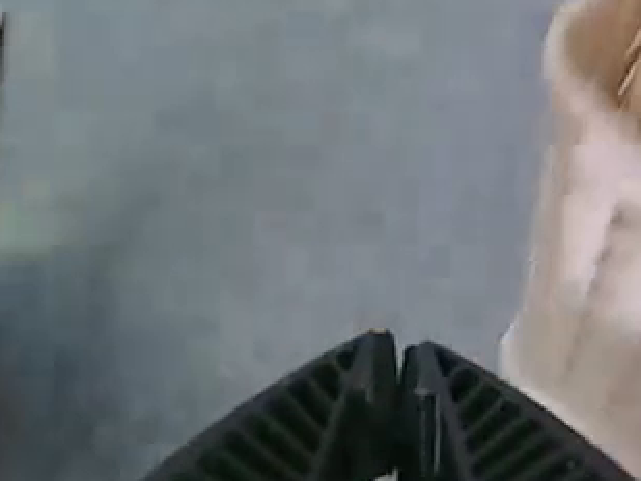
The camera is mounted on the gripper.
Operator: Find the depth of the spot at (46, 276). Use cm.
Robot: Its depth is about 33.5 cm.
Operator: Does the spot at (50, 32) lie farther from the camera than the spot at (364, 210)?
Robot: yes
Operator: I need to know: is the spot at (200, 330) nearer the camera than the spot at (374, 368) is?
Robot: no
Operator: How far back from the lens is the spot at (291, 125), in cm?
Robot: Its depth is about 35.8 cm.
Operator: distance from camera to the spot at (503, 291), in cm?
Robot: The spot at (503, 291) sits about 31.7 cm away.
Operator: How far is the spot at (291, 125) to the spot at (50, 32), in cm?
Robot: It comes to 10.7 cm.
